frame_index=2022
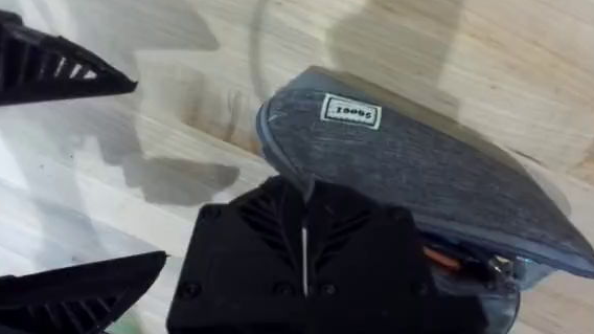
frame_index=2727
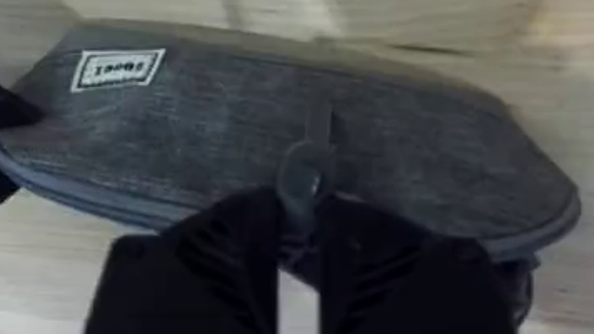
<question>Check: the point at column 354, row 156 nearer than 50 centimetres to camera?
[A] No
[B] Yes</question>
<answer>[B] Yes</answer>
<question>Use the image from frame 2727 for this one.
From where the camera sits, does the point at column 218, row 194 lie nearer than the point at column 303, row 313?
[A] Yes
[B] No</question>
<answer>[A] Yes</answer>
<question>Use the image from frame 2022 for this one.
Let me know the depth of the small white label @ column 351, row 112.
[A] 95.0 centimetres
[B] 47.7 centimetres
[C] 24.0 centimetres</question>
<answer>[C] 24.0 centimetres</answer>
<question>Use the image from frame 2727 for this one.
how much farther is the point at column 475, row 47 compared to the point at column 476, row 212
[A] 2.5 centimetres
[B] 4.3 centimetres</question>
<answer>[B] 4.3 centimetres</answer>
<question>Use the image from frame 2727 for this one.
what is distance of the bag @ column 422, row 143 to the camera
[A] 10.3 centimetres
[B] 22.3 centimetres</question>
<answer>[B] 22.3 centimetres</answer>
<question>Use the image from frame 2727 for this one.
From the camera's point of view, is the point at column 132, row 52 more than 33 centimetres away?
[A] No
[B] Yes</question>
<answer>[A] No</answer>
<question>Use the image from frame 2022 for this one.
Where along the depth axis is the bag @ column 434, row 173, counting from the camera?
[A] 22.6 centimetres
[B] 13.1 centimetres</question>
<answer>[A] 22.6 centimetres</answer>
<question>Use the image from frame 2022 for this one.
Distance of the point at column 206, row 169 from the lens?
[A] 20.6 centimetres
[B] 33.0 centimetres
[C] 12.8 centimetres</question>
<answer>[B] 33.0 centimetres</answer>
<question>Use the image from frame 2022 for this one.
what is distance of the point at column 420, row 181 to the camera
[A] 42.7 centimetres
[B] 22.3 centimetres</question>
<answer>[B] 22.3 centimetres</answer>
